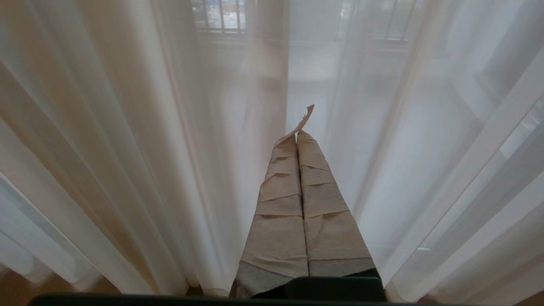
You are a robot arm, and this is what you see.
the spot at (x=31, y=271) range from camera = 41 in
